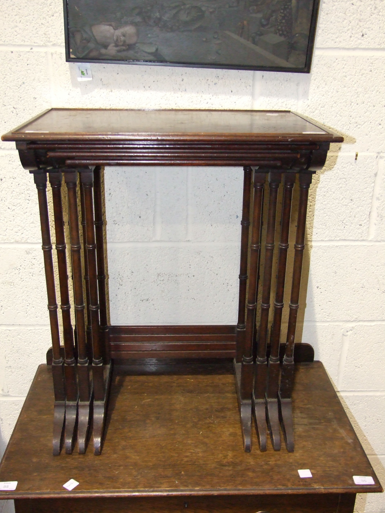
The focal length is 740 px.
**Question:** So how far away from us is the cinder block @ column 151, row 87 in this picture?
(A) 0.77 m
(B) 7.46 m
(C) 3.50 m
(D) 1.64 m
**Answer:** D

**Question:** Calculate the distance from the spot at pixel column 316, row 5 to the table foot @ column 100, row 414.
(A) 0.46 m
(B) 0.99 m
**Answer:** B

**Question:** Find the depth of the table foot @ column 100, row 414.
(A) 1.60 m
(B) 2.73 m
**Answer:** A

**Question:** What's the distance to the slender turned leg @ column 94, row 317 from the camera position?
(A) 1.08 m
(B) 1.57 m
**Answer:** B

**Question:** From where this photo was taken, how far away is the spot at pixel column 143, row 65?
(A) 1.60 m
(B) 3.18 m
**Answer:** A

